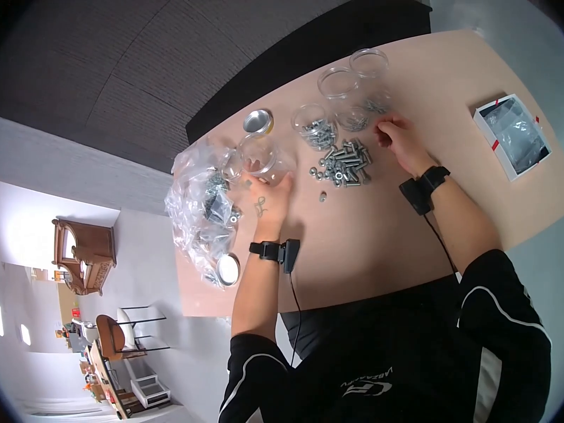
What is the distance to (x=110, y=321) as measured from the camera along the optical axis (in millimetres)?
1419

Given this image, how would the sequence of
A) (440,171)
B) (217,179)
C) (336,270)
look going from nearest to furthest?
(440,171) < (336,270) < (217,179)

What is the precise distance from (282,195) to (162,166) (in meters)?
1.492

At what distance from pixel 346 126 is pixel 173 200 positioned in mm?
601

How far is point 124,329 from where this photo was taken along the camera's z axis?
1.637 m

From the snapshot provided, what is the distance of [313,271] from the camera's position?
457 mm

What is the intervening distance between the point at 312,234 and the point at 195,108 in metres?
1.397

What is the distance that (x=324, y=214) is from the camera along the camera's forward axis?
1.561 ft

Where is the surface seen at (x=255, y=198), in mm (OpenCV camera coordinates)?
(-55, -27, 446)

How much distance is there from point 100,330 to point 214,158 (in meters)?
2.158

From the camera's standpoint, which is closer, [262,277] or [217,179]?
[262,277]

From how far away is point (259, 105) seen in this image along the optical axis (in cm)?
65.0

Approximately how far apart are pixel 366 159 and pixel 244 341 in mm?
453

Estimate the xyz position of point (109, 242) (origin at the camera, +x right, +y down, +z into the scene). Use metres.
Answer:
(-3.353, 0.555, 3.193)

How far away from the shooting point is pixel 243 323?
372 millimetres

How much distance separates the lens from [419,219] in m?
0.376

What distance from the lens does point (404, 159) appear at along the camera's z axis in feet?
1.164

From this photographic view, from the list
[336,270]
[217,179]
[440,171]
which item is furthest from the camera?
[217,179]

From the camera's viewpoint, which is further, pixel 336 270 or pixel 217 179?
pixel 217 179

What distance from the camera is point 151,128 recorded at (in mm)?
1283

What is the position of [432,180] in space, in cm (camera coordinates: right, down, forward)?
(26.7, -5.8, 31.5)

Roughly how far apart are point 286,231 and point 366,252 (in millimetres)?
193
